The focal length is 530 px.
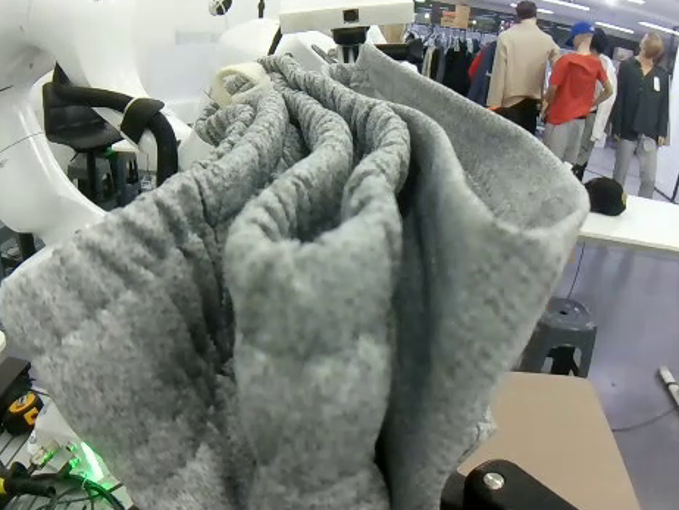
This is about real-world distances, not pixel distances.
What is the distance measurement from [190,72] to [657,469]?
3.889m

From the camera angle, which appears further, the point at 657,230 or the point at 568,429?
the point at 657,230

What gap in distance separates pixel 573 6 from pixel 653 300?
4.701 m

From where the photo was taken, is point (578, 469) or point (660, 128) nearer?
point (578, 469)

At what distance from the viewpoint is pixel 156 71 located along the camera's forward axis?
3.808 meters

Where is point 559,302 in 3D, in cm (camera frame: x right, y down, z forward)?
(92.2, 19.8, 210.2)

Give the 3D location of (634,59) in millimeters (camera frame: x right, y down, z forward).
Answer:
(2421, -1627, 3723)

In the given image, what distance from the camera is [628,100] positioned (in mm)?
3778

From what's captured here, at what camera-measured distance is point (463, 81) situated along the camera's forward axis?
12.284 feet

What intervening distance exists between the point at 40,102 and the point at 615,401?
3569mm

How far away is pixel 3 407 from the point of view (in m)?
0.803

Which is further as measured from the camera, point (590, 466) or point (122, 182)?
point (122, 182)

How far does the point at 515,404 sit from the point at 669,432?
65.13 inches

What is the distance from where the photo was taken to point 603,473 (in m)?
0.650

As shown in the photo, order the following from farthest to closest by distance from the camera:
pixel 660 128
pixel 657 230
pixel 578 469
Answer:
1. pixel 660 128
2. pixel 657 230
3. pixel 578 469

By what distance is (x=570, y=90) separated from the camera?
3.430 metres

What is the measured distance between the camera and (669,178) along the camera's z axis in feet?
17.208

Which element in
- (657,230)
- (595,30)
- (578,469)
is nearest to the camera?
(578,469)

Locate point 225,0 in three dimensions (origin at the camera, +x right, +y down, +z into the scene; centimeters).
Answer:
(-54.5, -119.1, 227.0)

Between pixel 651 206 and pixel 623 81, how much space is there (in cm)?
240.0

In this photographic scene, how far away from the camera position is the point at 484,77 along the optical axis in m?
3.720

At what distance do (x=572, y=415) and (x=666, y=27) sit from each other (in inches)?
274.92

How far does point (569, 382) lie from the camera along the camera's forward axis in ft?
2.788
